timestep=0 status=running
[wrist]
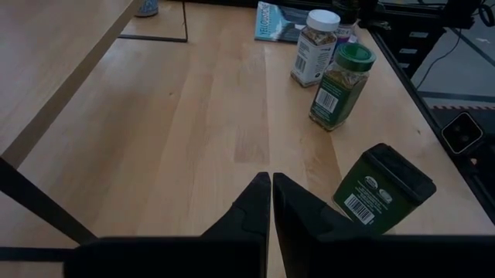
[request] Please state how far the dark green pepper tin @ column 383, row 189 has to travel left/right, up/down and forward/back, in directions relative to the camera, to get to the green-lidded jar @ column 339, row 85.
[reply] left 0.7 cm, up 10.8 cm, forward 8.4 cm
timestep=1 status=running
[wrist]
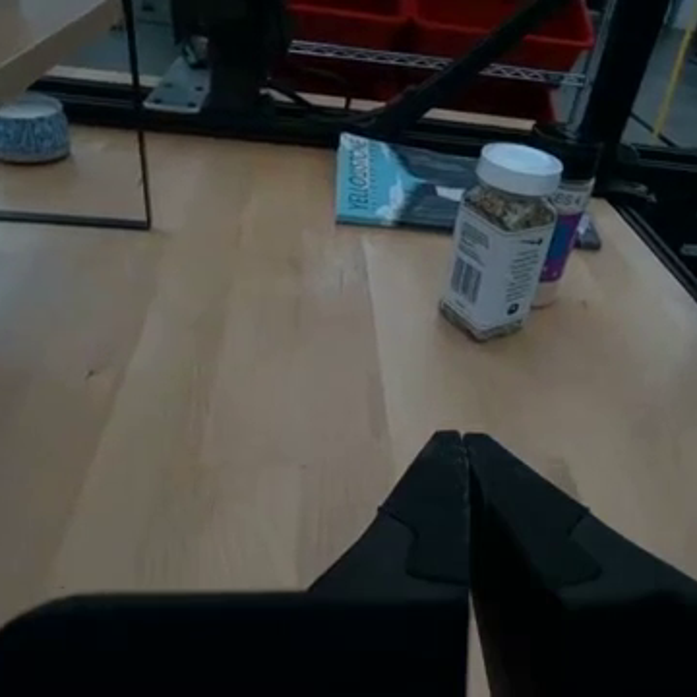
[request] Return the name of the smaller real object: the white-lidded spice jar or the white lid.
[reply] the white lid
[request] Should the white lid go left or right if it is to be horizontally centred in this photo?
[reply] left
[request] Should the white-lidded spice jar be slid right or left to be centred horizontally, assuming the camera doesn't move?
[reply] left
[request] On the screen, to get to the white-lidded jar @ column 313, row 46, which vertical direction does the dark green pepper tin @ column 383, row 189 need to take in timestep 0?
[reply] up
